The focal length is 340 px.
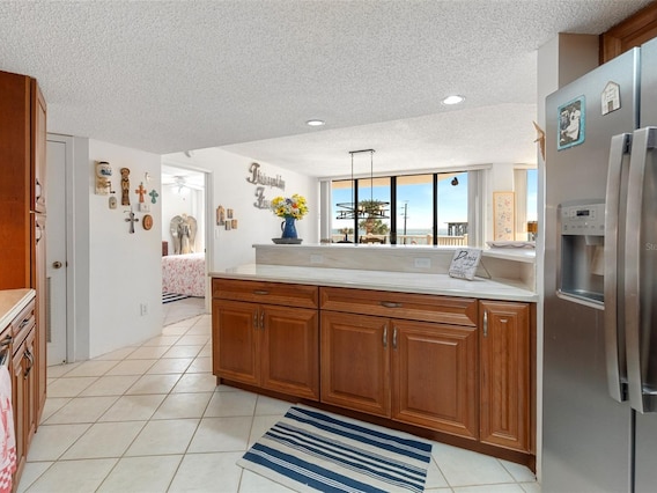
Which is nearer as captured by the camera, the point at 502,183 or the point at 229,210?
the point at 229,210

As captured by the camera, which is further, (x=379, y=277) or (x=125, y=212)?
(x=125, y=212)

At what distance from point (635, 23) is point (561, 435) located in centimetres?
167

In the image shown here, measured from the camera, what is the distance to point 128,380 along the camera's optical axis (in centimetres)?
272

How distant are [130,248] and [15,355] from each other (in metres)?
2.21

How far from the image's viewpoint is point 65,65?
5.77 ft

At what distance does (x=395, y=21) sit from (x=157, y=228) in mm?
3323

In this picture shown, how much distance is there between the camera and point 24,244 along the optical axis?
6.01ft

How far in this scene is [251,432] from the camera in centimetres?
204

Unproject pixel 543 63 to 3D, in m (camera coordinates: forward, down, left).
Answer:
(1.67, -0.87, -1.02)

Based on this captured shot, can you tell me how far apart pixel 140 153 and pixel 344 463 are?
3465mm

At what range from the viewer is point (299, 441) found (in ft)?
6.40

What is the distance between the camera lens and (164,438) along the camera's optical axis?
6.47 ft

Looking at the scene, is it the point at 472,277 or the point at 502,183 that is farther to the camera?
the point at 502,183

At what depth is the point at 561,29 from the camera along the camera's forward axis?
1540 mm

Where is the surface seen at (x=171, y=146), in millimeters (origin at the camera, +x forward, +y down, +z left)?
(3418, -1006, 1581)

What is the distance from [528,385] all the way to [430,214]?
18.6 feet

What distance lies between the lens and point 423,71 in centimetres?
191

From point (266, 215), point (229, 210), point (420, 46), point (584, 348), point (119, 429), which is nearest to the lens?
point (584, 348)

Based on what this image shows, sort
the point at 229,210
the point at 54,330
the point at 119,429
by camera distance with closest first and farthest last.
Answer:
the point at 119,429
the point at 54,330
the point at 229,210

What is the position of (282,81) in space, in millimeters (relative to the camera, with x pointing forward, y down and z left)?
(2012, -965, 270)

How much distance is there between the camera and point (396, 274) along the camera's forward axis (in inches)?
99.8

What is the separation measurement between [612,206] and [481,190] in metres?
5.87
